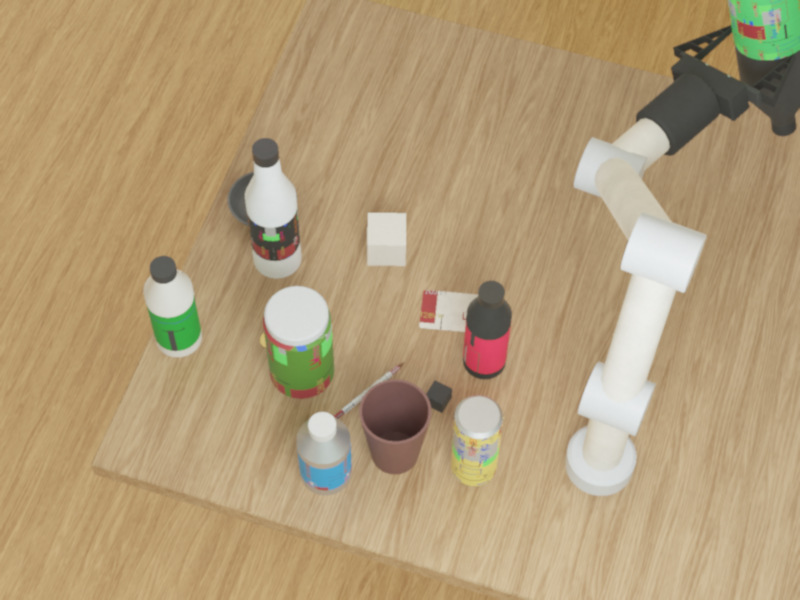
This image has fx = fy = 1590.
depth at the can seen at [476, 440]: 5.7 ft
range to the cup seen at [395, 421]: 6.1 ft
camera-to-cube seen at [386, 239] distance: 6.4 ft
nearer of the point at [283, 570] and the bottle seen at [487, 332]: the bottle seen at [487, 332]
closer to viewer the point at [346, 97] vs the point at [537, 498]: the point at [537, 498]
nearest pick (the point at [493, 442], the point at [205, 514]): the point at [493, 442]
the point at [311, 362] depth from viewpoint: 5.9 ft
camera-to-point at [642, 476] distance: 6.0 ft
